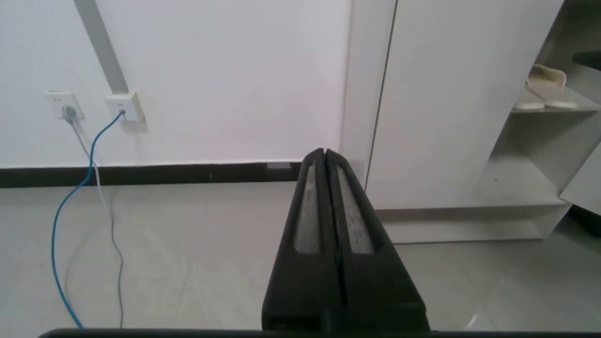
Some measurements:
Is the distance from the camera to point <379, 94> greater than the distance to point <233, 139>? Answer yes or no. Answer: No.
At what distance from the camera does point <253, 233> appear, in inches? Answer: 29.4 inches.
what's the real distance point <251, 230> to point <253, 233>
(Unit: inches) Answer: 0.4 inches.
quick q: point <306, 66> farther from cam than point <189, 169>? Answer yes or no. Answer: No.
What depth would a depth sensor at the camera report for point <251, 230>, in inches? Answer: 29.5 inches.
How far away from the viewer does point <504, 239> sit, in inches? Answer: 29.3 inches.
